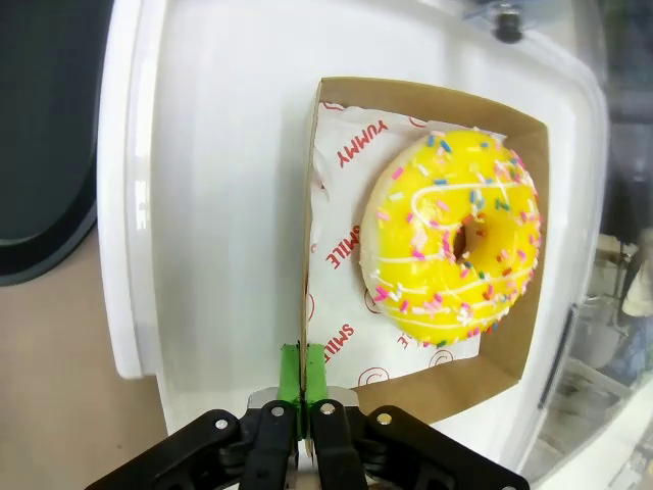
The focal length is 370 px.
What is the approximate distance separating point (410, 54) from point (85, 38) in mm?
145

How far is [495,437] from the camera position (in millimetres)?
271

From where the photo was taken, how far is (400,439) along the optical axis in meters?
0.09

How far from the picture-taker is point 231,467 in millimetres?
87

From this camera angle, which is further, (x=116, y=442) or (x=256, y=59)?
(x=116, y=442)

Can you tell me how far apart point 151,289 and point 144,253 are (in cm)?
1.3

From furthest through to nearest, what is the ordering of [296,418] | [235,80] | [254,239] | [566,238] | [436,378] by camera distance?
1. [566,238]
2. [436,378]
3. [254,239]
4. [235,80]
5. [296,418]

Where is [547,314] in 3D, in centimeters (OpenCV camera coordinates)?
(17.5, 4.9, 25.4)

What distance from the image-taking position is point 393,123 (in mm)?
143

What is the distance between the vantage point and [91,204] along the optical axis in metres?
0.12

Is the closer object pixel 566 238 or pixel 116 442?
pixel 116 442

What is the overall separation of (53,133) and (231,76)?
76mm

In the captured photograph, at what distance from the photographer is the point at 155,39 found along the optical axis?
10.1cm

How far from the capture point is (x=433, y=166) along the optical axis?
12.7cm

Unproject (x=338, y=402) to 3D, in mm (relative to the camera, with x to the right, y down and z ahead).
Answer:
(3, 44, 102)

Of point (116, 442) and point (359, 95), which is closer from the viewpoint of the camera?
point (359, 95)

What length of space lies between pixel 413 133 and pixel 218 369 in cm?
13.4

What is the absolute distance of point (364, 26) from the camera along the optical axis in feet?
0.46

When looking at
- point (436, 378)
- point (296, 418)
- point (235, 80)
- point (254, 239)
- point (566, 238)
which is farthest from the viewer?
point (566, 238)

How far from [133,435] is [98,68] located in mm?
171

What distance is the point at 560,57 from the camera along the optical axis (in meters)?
0.17

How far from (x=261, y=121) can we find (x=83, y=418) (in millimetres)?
164

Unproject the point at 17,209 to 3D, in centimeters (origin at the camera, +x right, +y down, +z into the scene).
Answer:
(-12.7, -1.8, 11.2)
